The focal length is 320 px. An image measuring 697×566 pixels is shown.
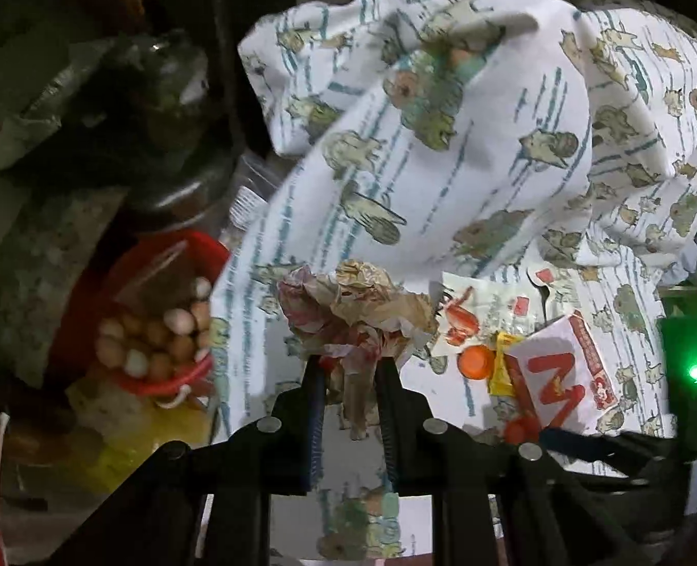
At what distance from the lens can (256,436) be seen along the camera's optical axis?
0.071 meters

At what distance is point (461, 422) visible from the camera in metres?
0.234

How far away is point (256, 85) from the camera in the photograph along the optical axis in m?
0.310

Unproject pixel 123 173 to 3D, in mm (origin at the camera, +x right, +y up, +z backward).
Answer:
(-301, 147, -327)

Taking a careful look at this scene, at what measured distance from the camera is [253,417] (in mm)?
229

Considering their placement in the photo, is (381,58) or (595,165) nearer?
(381,58)

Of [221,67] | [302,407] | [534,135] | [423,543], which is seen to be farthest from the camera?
[221,67]

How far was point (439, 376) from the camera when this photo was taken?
0.255 meters

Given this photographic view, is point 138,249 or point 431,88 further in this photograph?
point 138,249

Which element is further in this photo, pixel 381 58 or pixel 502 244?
pixel 502 244

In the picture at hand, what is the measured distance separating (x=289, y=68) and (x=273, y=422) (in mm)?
339

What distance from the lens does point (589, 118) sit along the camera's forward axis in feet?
0.455

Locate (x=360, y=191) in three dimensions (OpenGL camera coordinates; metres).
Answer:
(0.008, 0.066, -0.222)

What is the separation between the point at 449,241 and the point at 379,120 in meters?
0.099

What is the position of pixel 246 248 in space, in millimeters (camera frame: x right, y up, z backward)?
(-73, 25, -219)

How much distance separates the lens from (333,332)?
0.397 ft

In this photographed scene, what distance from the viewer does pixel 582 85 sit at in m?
0.123

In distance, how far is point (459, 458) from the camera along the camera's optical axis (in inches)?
2.44

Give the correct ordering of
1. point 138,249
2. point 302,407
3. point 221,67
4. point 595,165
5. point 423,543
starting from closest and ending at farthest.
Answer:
point 302,407 < point 423,543 < point 595,165 < point 221,67 < point 138,249

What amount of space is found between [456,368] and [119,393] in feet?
1.405

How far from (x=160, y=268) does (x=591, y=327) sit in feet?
1.725

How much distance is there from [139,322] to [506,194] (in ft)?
1.564

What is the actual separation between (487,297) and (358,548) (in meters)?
0.239
